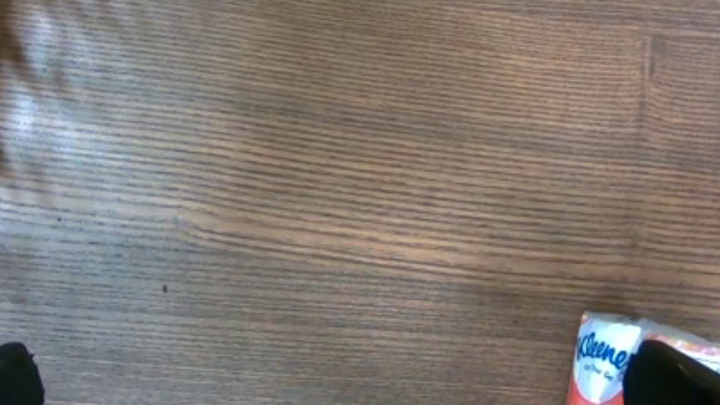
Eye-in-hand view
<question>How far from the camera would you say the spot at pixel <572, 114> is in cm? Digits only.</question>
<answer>22.0</answer>
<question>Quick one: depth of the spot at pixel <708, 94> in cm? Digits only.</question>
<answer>22.4</answer>
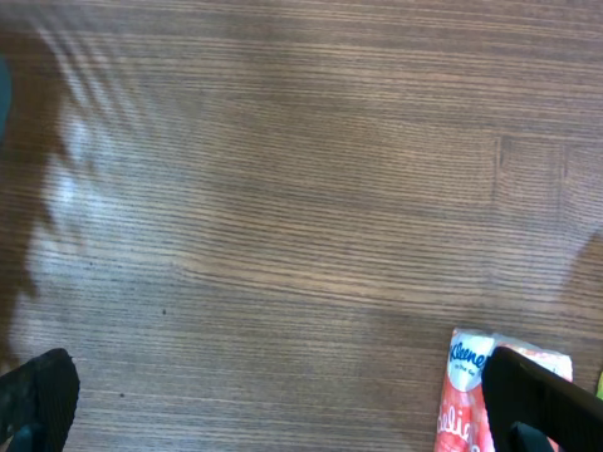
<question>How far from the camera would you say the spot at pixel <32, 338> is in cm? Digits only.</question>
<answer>19.9</answer>
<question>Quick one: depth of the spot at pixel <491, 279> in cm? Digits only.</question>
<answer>21.8</answer>
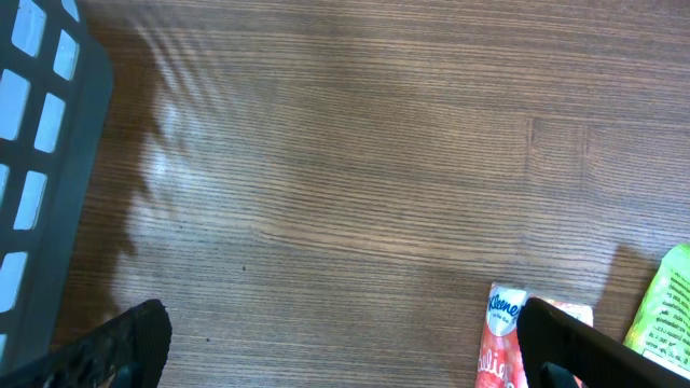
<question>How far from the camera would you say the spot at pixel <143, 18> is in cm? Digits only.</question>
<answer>22.9</answer>
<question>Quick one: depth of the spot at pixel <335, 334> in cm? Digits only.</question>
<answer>20.2</answer>
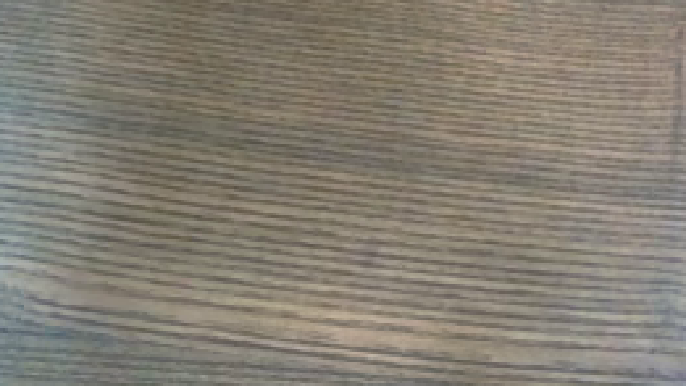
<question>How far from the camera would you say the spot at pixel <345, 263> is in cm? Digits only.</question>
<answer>21.4</answer>
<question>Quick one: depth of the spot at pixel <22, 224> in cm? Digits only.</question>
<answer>20.4</answer>
